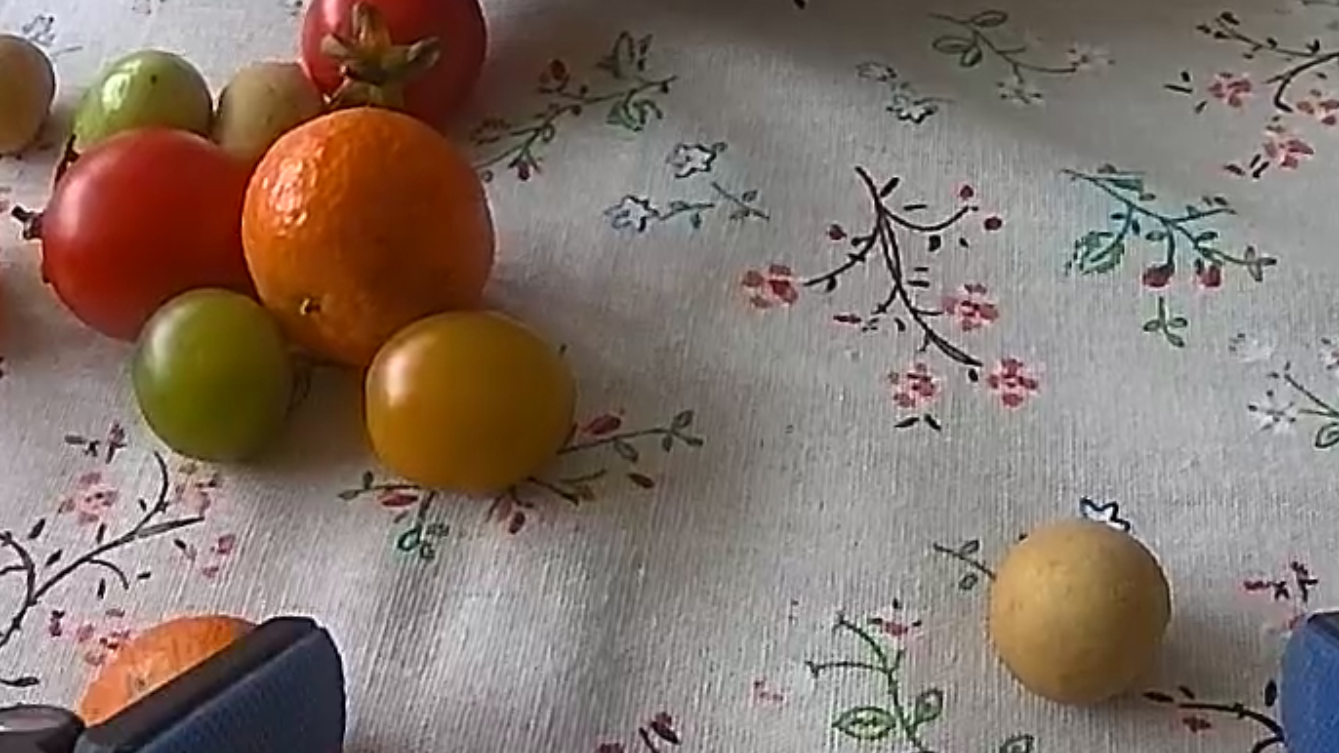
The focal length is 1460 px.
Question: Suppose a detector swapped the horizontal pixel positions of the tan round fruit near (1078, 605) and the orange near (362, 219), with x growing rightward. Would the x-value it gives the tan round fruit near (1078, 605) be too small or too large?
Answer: Too small

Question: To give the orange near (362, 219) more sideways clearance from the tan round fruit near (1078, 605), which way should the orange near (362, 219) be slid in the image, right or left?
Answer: Left

